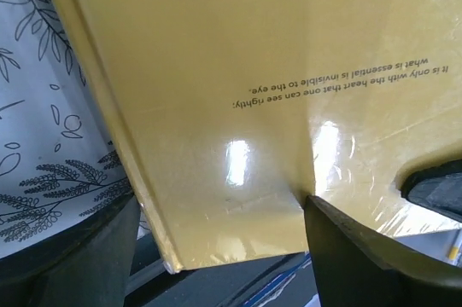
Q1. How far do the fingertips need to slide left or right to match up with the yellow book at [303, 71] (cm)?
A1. My estimate is 2.5 cm right.

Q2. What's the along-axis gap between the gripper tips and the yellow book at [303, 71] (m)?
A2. The yellow book at [303, 71]: 0.012 m.

